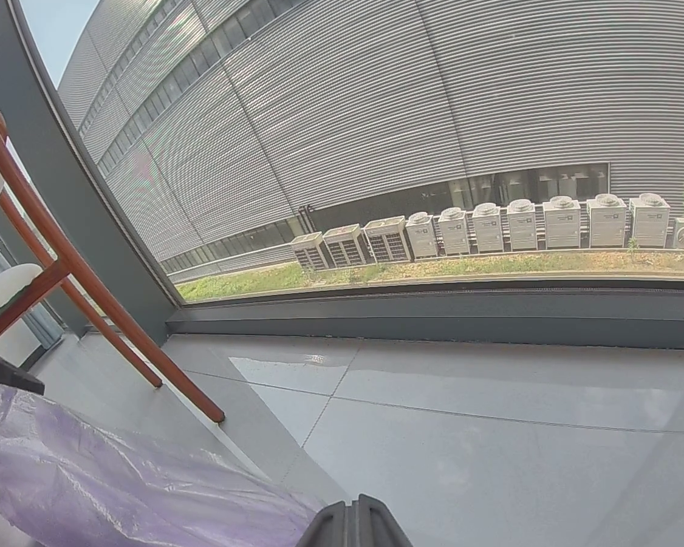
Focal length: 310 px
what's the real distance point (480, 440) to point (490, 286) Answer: 0.263 meters
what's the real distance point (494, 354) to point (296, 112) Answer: 0.496 meters
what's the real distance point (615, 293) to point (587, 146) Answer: 0.212 meters
